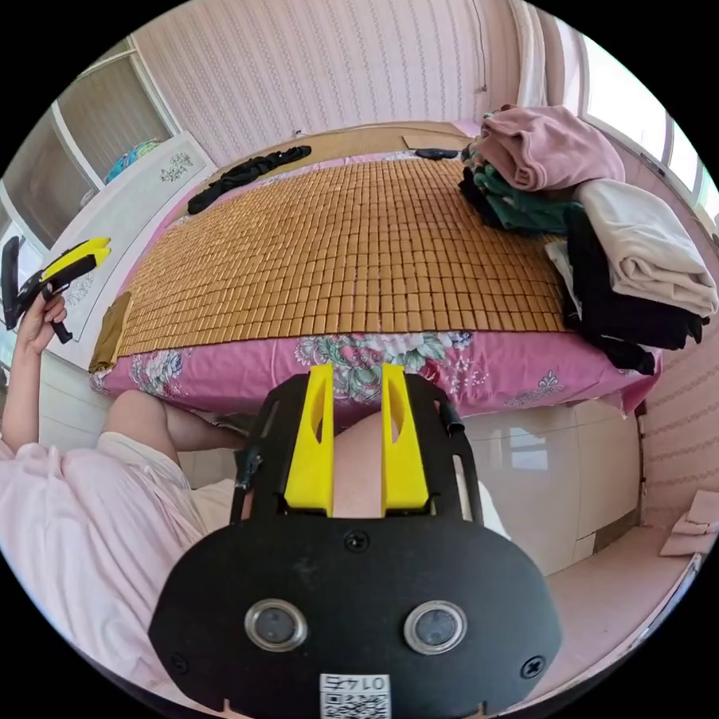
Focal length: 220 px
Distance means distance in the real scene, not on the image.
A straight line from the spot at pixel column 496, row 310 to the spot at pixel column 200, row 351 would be 22 inches long.
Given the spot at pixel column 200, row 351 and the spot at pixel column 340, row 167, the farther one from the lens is the spot at pixel column 340, row 167.
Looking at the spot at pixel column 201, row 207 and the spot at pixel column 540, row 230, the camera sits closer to the spot at pixel column 540, row 230.
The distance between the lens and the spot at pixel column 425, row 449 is 3 inches.
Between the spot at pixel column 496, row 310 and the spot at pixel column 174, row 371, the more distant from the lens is the spot at pixel column 174, row 371.
